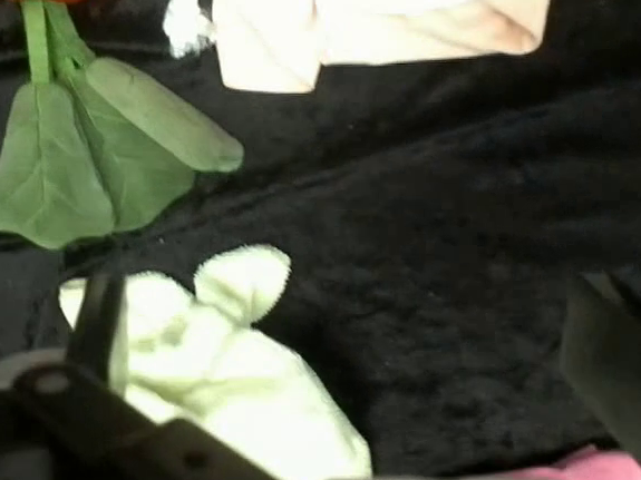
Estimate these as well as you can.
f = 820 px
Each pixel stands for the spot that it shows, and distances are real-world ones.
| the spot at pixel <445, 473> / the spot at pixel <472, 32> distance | 0.222 m |
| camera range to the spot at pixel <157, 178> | 0.379 m |
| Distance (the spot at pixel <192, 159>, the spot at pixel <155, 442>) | 0.267 m |
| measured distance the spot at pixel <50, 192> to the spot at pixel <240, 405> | 0.130 m |
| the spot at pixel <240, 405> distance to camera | 0.354 m |
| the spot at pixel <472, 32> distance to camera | 0.357 m |
